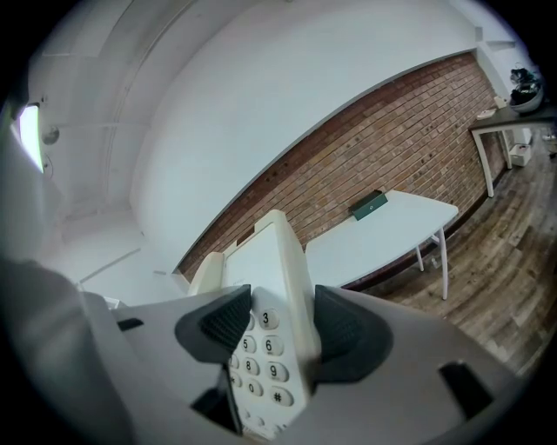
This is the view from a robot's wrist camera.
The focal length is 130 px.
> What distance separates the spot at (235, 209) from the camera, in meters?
1.222 meters or so.
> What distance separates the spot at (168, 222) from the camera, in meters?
1.340 meters or so.
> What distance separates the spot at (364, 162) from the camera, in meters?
0.818 meters or so.
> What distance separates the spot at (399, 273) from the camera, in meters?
0.938 meters or so.
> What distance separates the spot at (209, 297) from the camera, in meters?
0.077 meters or so.
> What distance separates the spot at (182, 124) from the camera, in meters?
0.888 meters or so.
